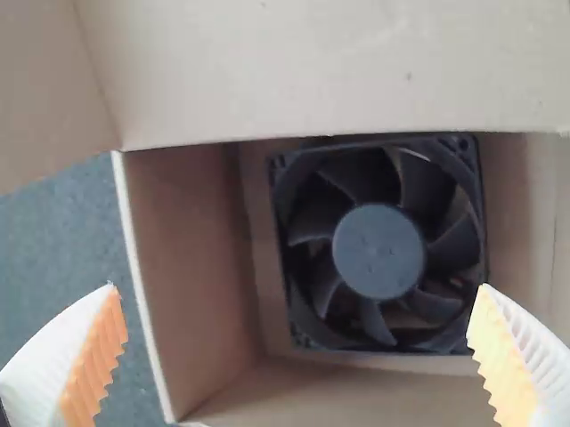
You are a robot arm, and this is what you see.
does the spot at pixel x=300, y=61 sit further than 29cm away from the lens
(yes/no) no
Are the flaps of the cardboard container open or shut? Open
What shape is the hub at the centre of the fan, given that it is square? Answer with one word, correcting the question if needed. Round
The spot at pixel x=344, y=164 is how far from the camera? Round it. 21cm from the camera.
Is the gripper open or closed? The gripper is open.
